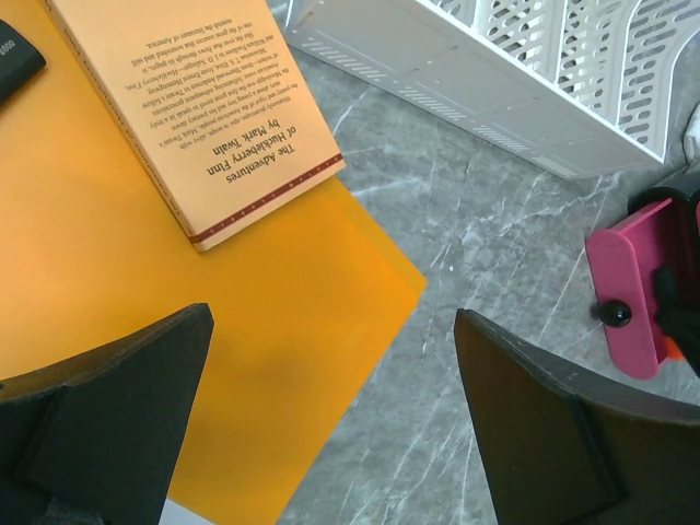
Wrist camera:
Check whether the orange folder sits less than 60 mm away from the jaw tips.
no

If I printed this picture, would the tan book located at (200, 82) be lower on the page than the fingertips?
no

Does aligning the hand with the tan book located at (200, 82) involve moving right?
no

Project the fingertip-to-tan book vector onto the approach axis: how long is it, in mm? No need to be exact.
137 mm

